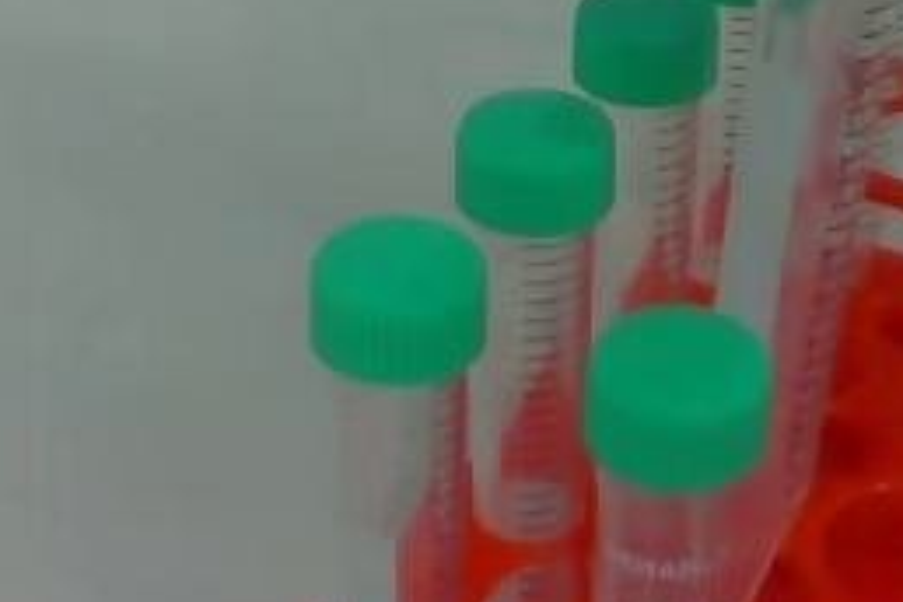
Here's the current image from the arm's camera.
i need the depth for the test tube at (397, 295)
~241 mm
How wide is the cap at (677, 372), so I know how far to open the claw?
~20 mm
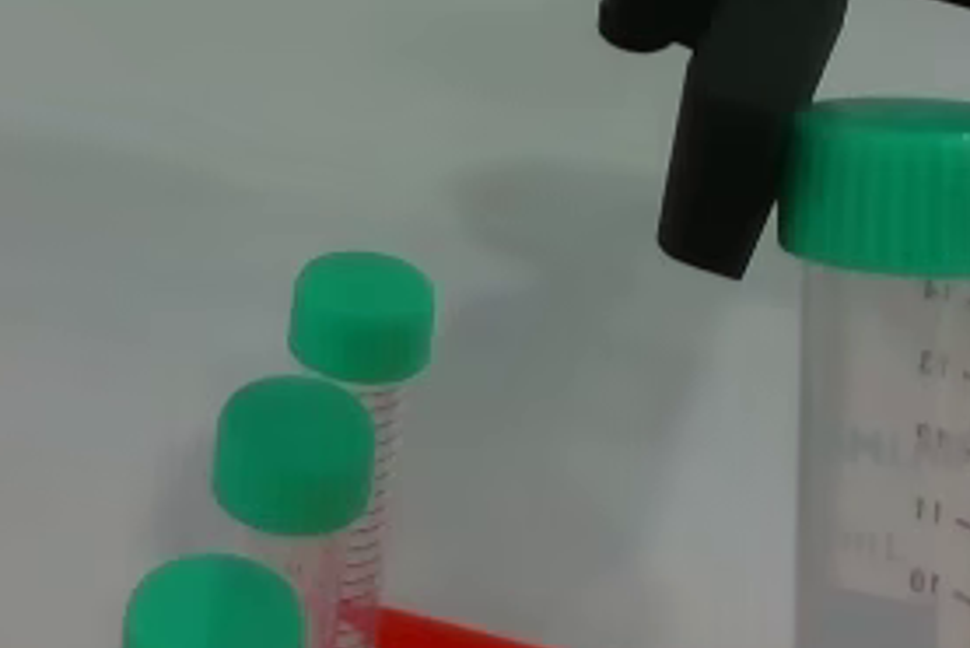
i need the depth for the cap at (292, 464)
~266 mm
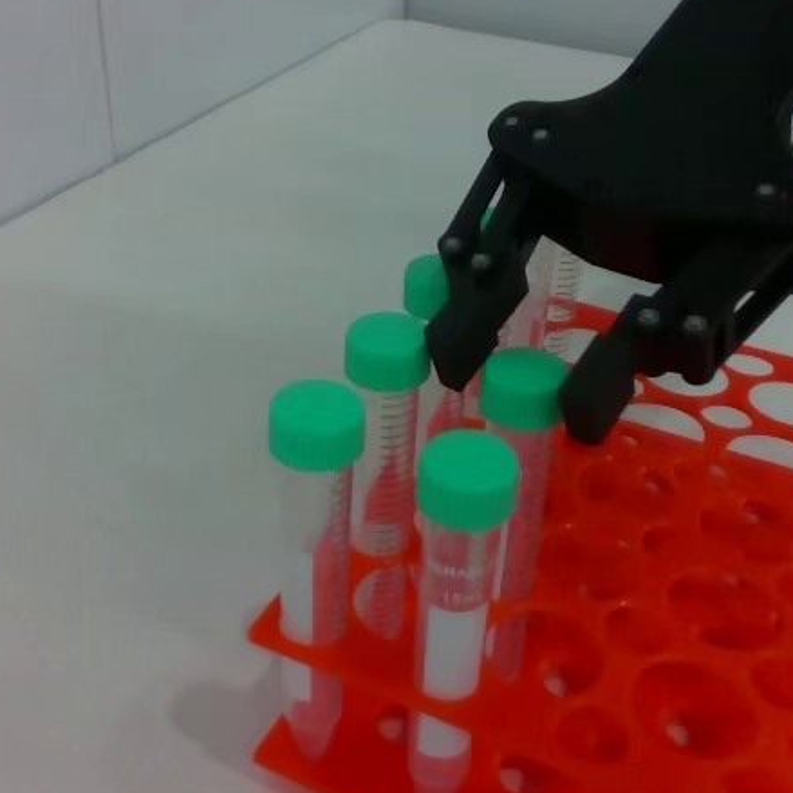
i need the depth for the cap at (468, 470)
~219 mm
